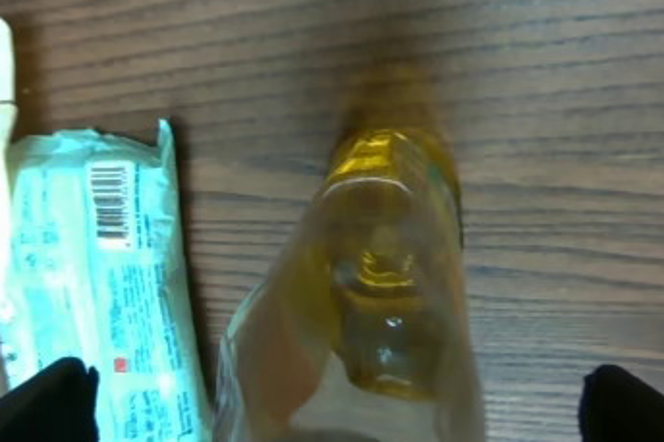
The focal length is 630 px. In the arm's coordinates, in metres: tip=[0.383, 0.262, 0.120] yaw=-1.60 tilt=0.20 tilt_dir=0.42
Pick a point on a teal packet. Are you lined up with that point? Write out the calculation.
Teal packet: at (97, 265)
Spot straight below the gripper: (389, 178)
Error right in the picture ≈ -0.097 m
Error up in the picture ≈ -0.028 m
Picture right, in the arm's axes = (cos(yaw), sin(yaw)) = (cos(-1.60), sin(-1.60)) = (-0.029, -1.000)
Picture up, in the arm's axes = (-sin(yaw), cos(yaw)) = (1.000, -0.029)
Move = error right * picture right + error up * picture up = -0.097 * (-0.029, -1.000) + (-0.028) * (1.000, -0.029) = (-0.025, 0.098) m
Goal = tip + move = (0.383, 0.262) + (-0.025, 0.098) = (0.358, 0.360) m
Distance to move = sqrt((-0.025)^2 + 0.098^2) = 0.101 m
Lined up (within 0.02 m)? 0.101 >= 0.02, so no
